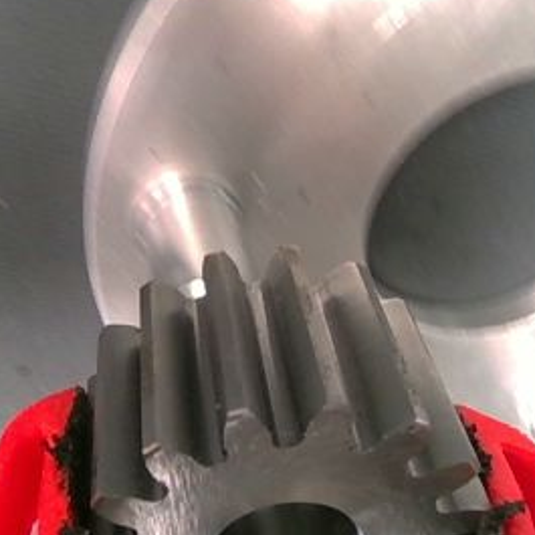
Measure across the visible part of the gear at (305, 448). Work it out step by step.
True span ~ 3.5 cm
Edges: (95, 463), (465, 437)
Apparent span = sqrt((465 - 95)**2 + (463 - 437)**2) = 371 px
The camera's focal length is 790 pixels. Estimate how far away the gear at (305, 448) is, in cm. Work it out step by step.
Depth = focal length * true span / apparent span = 790 * 3.5 / 371 = 7.5 cm
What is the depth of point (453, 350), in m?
0.144
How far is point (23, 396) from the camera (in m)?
0.141
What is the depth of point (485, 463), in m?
0.081
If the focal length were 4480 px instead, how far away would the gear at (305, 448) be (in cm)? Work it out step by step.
Depth = focal length * true span / apparent span = 4480 * 3.5 / 371 = 42.3 cm
